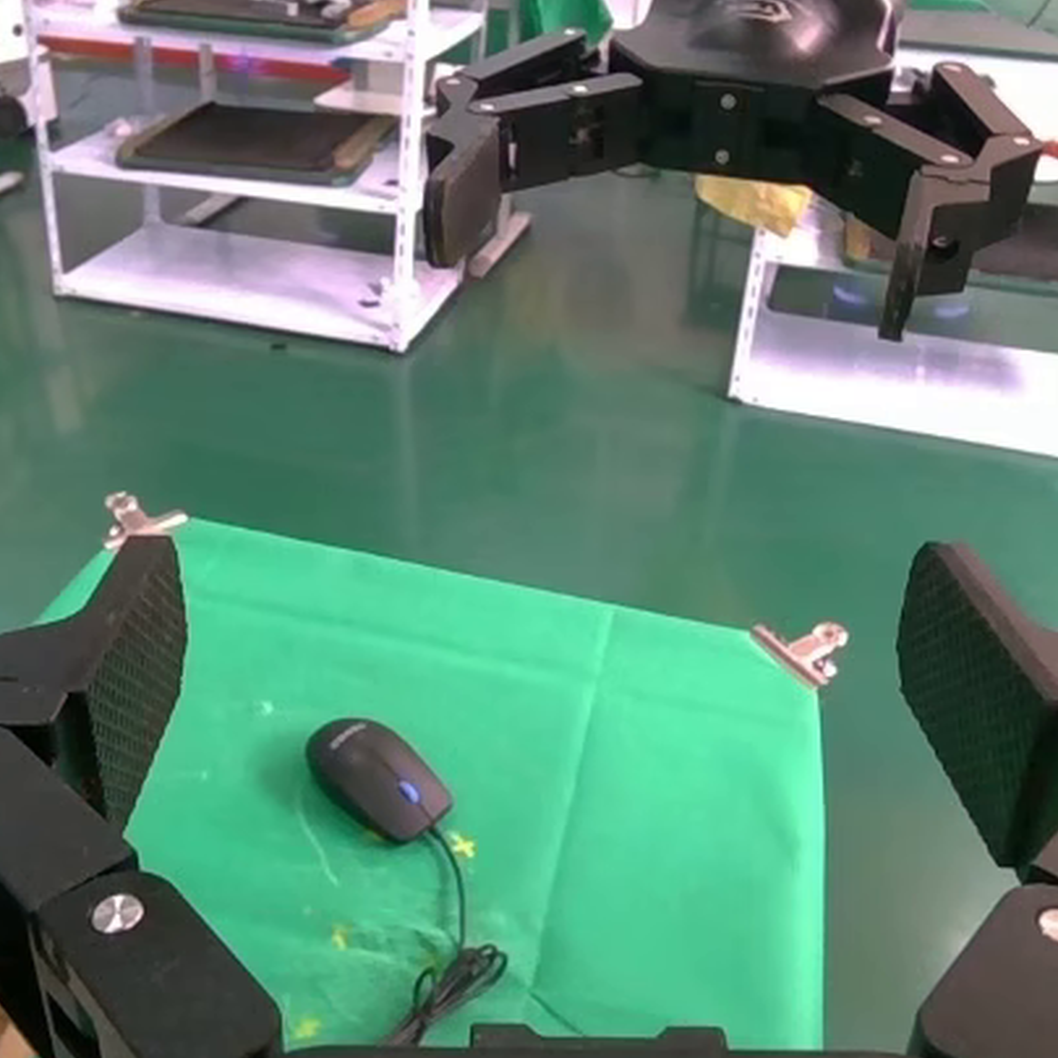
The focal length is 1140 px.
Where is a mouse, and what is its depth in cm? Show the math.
Pixel: (382, 785)
Edges: (325, 726), (426, 827)
Size in the image = sqrt((426 - 325)^2 + (827 - 726)^2) = 143 px
True size: about 9.1 cm
Distance = focal length * true size / size in the image = 1140 * 9.1 / 143 = 72.5 cm
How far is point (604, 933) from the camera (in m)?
0.646
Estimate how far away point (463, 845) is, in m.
0.689
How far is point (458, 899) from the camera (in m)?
0.656
